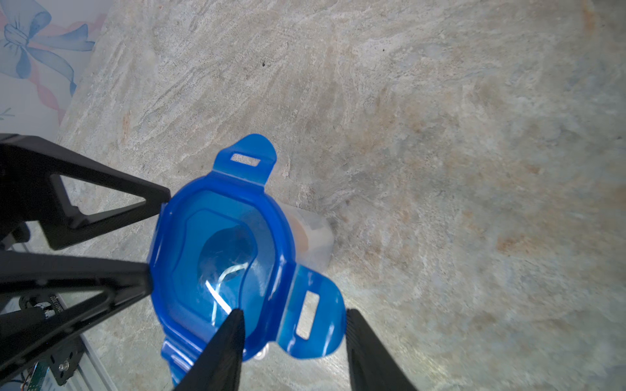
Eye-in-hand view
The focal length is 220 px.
If I drew a straight line from the spot at pixel (72, 127) to the spot at pixel (61, 265), how long would it be (millimeters)? Answer in JSON. -> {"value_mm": 522}
how far away is the spot at pixel (542, 212) from the spot at pixel (102, 38)
I need it in millimeters. Answer in JSON. -> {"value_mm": 711}
Depth to the spot at pixel (102, 38), please. I need it in millimeters. Answer in JSON. -> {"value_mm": 434}
